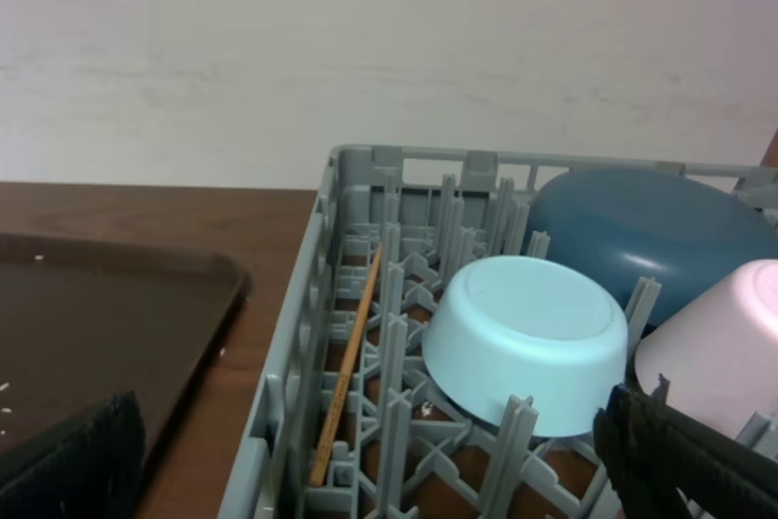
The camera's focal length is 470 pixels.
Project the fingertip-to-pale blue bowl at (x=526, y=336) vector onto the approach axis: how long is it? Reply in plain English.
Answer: 13.2 centimetres along the approach axis.
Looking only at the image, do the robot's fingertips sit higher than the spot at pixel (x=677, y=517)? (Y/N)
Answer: Y.
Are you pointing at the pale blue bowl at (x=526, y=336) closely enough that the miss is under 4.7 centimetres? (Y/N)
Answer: N
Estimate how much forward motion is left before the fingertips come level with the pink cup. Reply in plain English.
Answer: The pink cup: 11.2 centimetres.
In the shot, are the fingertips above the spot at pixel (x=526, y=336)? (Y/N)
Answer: N.
